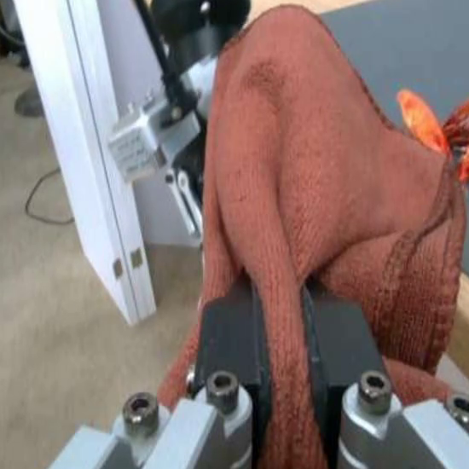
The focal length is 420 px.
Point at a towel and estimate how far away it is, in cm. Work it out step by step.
Location: (322, 192)
Endpoints: (203, 281), (458, 286)
Span in the image = sqrt((458 - 203)**2 + (286 - 281)**2) = 255 px
Actual span ~ 8.0 cm
Depth = focal length * actual span / span in the image = 420 * 8.0 / 255 = 13.2 cm
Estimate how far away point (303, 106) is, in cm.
13.7
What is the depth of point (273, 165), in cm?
13.0
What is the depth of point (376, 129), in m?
0.15
